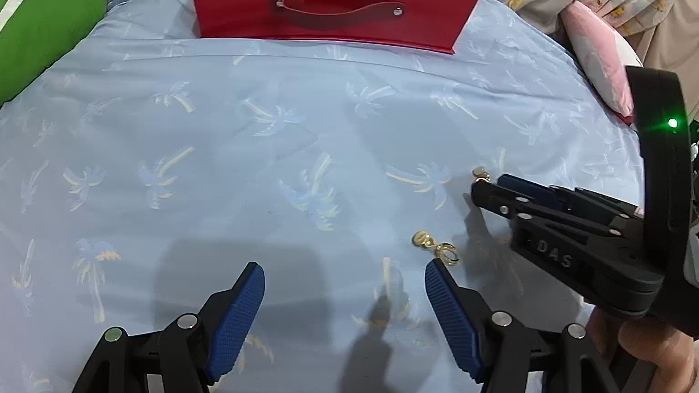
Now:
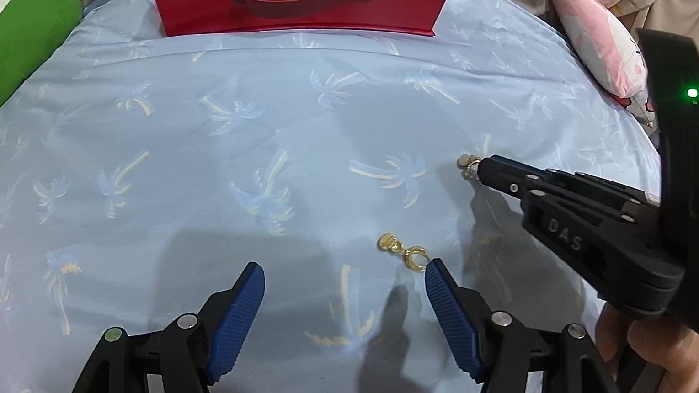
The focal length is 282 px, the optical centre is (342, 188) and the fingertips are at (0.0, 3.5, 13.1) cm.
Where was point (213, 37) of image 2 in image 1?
[249, 42]
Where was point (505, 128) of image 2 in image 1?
[518, 143]
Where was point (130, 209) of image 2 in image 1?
[175, 201]
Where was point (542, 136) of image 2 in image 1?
[550, 151]
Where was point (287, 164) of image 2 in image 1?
[331, 166]
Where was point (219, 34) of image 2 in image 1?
[255, 40]
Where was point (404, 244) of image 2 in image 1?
[435, 241]
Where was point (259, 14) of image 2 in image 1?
[295, 24]
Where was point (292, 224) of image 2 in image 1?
[338, 220]
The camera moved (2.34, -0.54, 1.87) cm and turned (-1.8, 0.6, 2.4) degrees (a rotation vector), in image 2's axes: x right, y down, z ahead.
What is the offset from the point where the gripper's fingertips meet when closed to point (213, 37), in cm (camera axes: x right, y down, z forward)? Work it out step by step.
Match in image 1: (249, 42)
Lens distortion: too large to triangulate
Estimated depth ≈ 23.2 cm
Right of the camera ≈ -13.0 cm
Down from the camera ≈ -15.2 cm
From the fingertips = (right, down, depth) - fingertips = (-13.0, -15.2, 23.2) - (0.0, 3.5, 13.1) = (-13.0, -18.7, 10.1) cm
Between the fingers? no
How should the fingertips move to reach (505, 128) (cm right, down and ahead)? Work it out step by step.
Match in image 1: (518, 143)
Lens distortion: too large to triangulate
Estimated depth ≈ 23.0 cm
Right of the camera ≈ 15.4 cm
Down from the camera ≈ -5.7 cm
From the fingertips = (right, down, depth) - fingertips = (15.4, -5.7, 23.0) - (0.0, 3.5, 13.1) = (15.4, -9.2, 9.9) cm
Between the fingers? no
